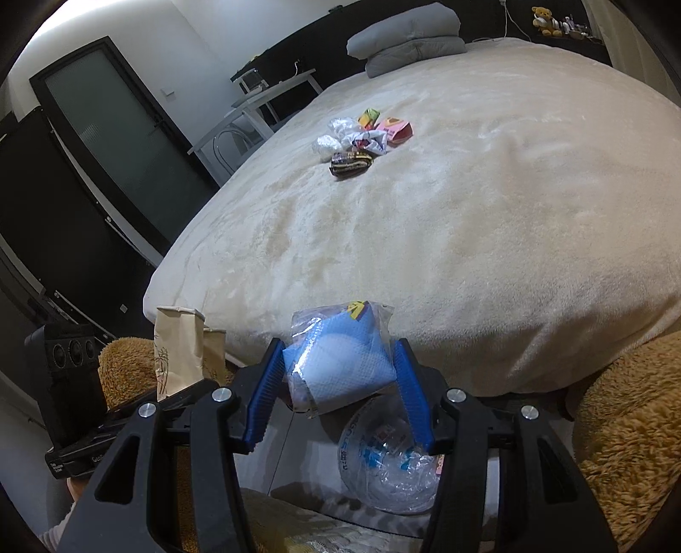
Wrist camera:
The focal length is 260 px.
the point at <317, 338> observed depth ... 10.6 centimetres.
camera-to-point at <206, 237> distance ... 43.5 centimetres.
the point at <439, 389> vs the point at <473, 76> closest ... The point at <439, 389>.
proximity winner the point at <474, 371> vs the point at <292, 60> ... The point at <474, 371>.
